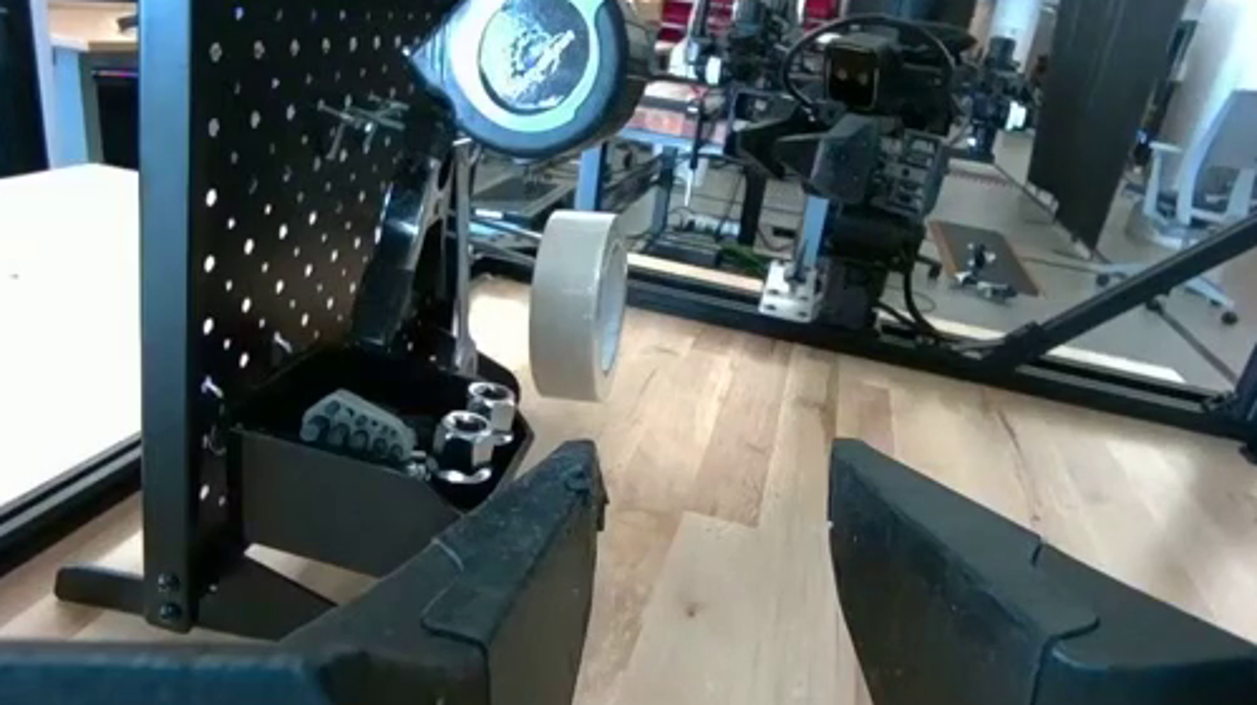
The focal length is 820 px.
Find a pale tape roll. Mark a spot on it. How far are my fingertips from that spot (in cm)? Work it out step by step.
Where the fingertips would meet: pixel (723, 480), depth ≈ 11.0 cm
Pale tape roll: pixel (578, 283), depth ≈ 44.5 cm
Ahead = object depth - fingertip depth = 44.5 - 11.0 = 33.5 cm
Right of the fingertips ≈ -4.8 cm
Down from the fingertips ≈ -4.9 cm
Total distance = √(ahead² + right² + down²) = √(33.5² + (-4.8)² + (-4.9)²) = 34.2 cm
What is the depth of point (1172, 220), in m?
4.366
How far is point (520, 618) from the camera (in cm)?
6.4
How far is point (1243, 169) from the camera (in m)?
4.186
